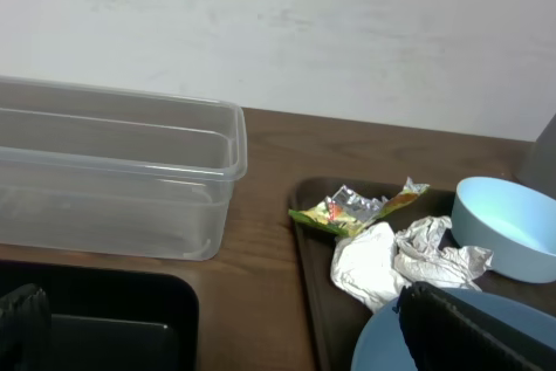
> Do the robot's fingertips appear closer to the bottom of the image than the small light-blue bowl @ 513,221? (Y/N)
Y.
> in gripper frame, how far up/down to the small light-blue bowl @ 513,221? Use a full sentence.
In the gripper's frame, the vertical correction needed to align with the small light-blue bowl @ 513,221 is 15 centimeters down.
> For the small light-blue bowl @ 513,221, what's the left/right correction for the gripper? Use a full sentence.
The left/right displacement of the small light-blue bowl @ 513,221 relative to the tool tip is 31 centimeters right.
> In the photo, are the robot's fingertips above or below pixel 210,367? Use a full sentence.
The robot's fingertips appear above pixel 210,367 in the photo.
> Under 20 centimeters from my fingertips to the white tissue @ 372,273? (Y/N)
N.
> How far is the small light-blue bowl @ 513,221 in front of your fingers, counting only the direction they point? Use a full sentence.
The fingertips would draw level with the small light-blue bowl @ 513,221 after a forward move of 26 centimeters.
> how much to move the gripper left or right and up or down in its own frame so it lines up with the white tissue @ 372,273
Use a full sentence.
Aligning the claw with the white tissue @ 372,273 in the tool frame takes 12 centimeters right and 14 centimeters down.
